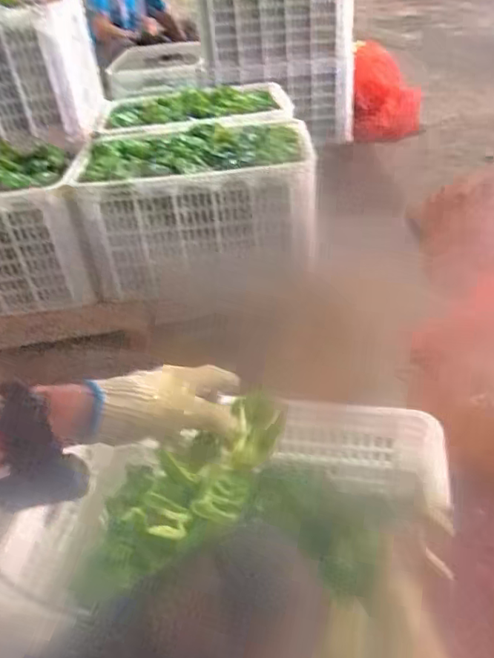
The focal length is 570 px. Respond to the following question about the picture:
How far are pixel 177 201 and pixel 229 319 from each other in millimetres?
294

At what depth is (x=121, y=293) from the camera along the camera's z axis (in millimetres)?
1286

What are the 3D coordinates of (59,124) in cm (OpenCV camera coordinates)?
(-45.6, -49.8, 141.5)

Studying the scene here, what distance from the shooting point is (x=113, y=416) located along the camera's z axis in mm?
456

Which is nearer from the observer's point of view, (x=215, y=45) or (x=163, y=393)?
(x=163, y=393)

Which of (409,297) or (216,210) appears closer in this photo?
(216,210)

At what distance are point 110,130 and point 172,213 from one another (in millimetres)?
377

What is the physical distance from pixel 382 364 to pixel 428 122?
1.714m

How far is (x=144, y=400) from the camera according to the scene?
46.4cm

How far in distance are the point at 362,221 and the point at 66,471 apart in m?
1.457

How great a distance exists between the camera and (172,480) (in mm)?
845

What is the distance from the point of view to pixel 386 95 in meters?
2.265

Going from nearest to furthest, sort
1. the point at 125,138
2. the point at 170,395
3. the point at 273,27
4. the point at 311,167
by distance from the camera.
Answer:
the point at 170,395, the point at 311,167, the point at 125,138, the point at 273,27

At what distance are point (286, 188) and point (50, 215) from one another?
0.492 metres

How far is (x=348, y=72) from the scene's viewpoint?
180.9 cm

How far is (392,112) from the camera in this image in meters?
2.233

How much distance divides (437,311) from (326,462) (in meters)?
0.654

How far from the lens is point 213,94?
65.33 inches

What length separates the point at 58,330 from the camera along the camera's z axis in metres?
1.321

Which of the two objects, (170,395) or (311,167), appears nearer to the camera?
(170,395)

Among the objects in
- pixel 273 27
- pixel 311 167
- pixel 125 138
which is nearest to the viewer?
pixel 311 167

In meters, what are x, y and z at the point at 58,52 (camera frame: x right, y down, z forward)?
(-0.437, -0.642, 1.355)

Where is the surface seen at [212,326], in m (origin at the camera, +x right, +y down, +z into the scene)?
(-0.080, -0.006, 1.324)
